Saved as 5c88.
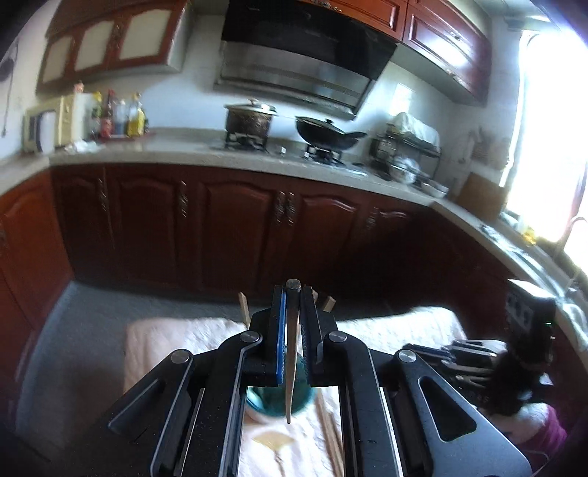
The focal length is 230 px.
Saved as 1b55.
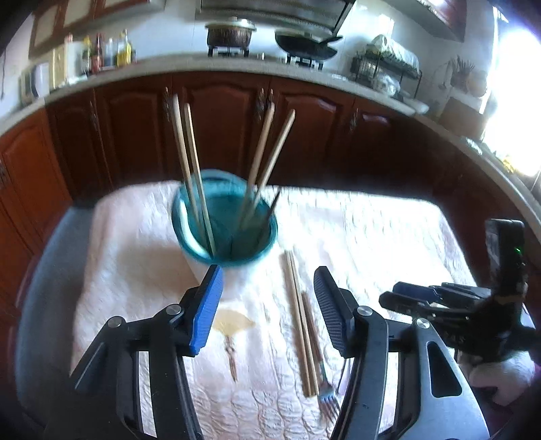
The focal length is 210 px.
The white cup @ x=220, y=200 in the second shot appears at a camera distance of 26.8 cm.
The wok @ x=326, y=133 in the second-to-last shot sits 94.1 cm from the camera.
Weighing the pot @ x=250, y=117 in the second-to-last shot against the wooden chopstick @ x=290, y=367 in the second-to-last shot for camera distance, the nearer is the wooden chopstick.
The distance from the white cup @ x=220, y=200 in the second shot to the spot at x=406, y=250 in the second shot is 41.7 cm.
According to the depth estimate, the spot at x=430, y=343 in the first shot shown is 50.1 cm from the camera.
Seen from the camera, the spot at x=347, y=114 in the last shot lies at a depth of 82.8 cm.
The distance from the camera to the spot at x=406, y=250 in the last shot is 40.1 cm.
